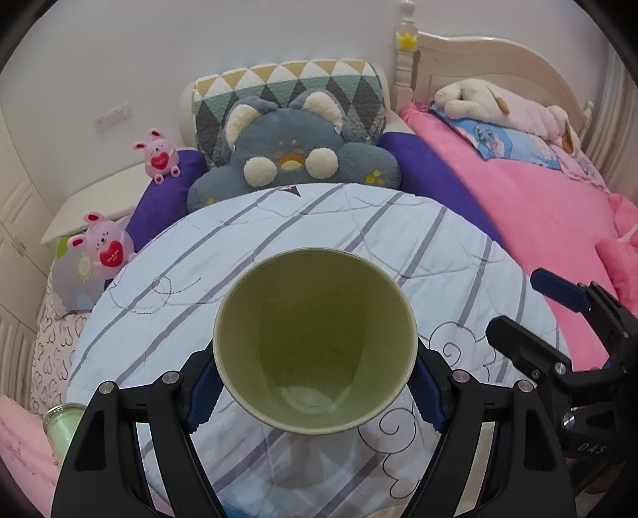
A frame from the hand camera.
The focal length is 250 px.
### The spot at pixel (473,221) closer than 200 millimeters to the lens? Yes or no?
no

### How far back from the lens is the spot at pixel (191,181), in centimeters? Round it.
It's 64 centimeters away.

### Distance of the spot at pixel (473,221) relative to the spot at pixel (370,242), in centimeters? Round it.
Approximately 37 centimeters.

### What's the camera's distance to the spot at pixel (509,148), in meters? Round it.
Estimated at 0.62 meters.

